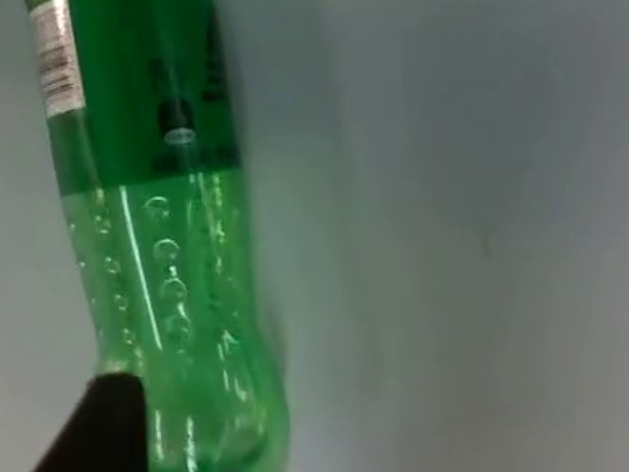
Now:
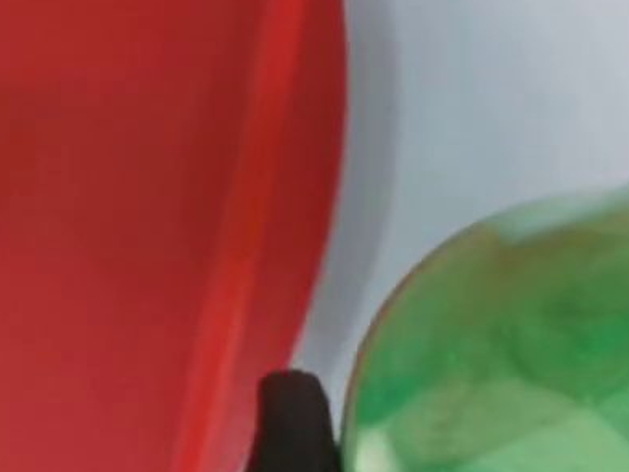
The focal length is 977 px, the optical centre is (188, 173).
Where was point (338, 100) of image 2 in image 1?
out of view
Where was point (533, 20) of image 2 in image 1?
out of view
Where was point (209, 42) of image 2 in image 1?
out of view
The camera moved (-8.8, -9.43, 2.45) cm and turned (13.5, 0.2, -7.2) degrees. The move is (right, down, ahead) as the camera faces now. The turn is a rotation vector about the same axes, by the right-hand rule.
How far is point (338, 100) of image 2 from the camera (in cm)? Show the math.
Match in image 1: out of view, so can't triangulate
Depth: about 35.4 cm
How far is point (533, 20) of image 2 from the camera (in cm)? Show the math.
Match in image 1: out of view, so can't triangulate
Depth: about 36.9 cm
